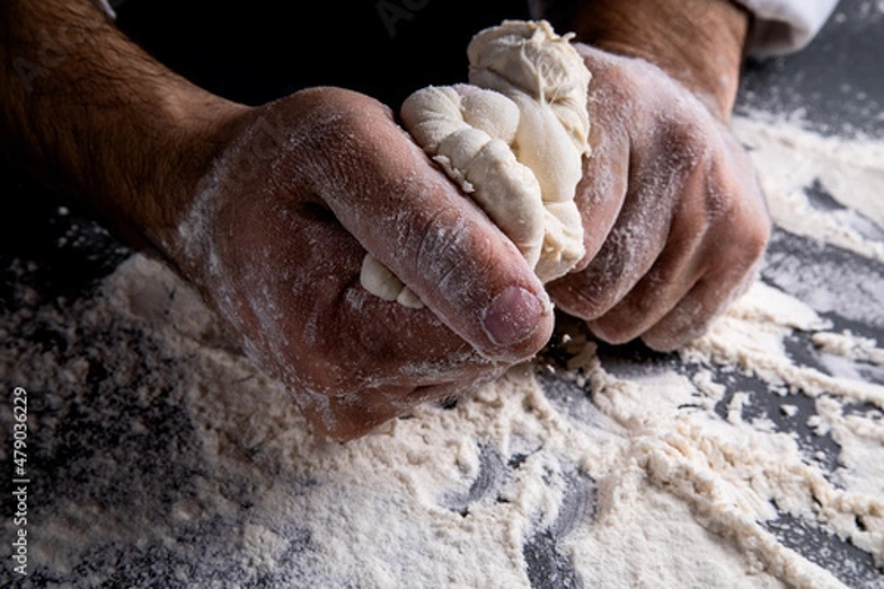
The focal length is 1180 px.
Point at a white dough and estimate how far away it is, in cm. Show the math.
Pixel: (509, 145)
Edge pixels: (417, 301), (529, 21)
Span in pixels = √((529 - 417)² + (301 - 21)²) = 302 px
Actual span ≈ 9.5 cm
Distance from the camera = focal length × actual span / span in pixels = 1180 × 9.5 / 302 = 37.1 cm
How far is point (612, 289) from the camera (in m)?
0.428
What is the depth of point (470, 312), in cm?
33.1
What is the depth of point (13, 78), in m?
0.458
